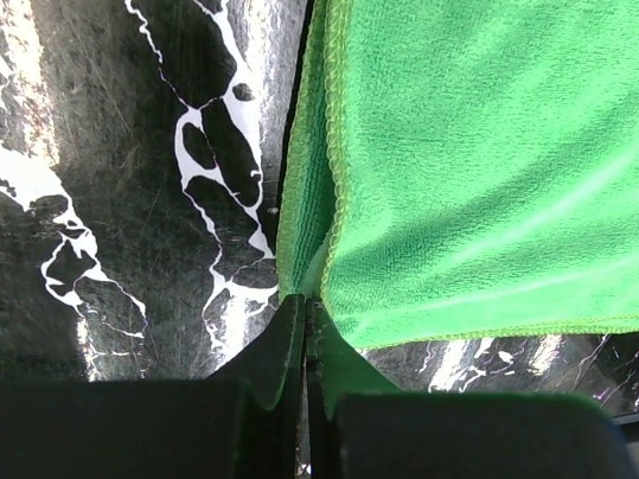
Tell me the depth offset from point (264, 260) to point (447, 374).
A: 15 millimetres
B: 32 millimetres
C: 70 millimetres
C
Measure the straight-line distance from point (36, 154) to point (340, 318).
A: 200 millimetres
B: 106 millimetres
C: 56 millimetres
D: 30 millimetres
B
Please report the distance between the lens and point (120, 460).
A: 31 millimetres
B: 14 millimetres
A
Looking at this photo, what's the depth of point (340, 318)?
A: 79 millimetres
B: 165 millimetres
C: 38 millimetres
D: 18 millimetres
B
Estimate the distance that separates point (45, 355) and point (120, 460).
A: 33 millimetres
B: 145 millimetres
C: 69 millimetres
B
Less than 60 millimetres from the camera: is that where point (36, 154) is?
A: Yes
B: No
B
